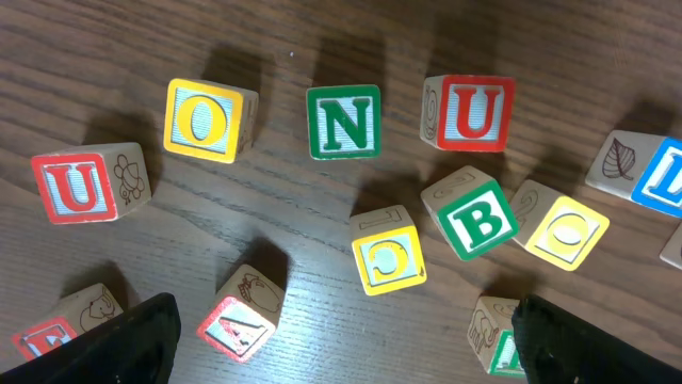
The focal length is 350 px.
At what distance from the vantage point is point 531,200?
0.553 ft

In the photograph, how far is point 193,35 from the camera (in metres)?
0.16

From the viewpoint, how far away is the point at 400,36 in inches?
6.32

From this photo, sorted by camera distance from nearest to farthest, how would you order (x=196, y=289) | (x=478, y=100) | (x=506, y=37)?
(x=478, y=100), (x=506, y=37), (x=196, y=289)

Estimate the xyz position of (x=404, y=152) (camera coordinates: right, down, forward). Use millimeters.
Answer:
(31, -20, 175)

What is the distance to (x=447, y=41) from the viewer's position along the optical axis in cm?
16.2

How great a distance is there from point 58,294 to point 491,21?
0.27 metres

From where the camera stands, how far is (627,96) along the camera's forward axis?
171 mm

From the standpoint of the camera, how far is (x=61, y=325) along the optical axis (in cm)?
16.3

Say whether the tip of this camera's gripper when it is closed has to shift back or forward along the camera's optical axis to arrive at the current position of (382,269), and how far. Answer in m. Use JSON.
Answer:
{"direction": "forward", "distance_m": 0.064}

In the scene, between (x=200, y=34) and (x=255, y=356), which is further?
(x=255, y=356)

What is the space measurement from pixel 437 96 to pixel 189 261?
0.502 ft

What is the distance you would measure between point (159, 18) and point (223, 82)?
0.126 feet

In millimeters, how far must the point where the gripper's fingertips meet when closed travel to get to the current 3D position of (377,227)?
70

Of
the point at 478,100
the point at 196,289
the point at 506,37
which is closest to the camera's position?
the point at 478,100

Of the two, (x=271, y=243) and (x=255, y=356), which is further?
(x=255, y=356)

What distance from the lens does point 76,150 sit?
0.483 feet

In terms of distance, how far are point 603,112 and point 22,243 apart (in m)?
0.31

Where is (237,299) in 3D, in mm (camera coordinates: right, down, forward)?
(-50, 50, 162)

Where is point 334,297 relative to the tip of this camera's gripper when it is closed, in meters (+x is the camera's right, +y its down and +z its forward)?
(-0.005, 0.026, 0.102)

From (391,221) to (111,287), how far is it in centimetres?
16.0

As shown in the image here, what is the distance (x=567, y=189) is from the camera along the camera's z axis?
0.601ft

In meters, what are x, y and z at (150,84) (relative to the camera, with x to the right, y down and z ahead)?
(-0.092, -0.051, 0.163)

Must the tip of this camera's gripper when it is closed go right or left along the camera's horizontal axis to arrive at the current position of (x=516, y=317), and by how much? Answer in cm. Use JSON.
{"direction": "right", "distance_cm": 4.8}

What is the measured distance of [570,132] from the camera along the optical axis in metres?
0.17

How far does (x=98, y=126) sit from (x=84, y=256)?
0.239 ft

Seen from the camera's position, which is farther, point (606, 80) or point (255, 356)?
point (255, 356)
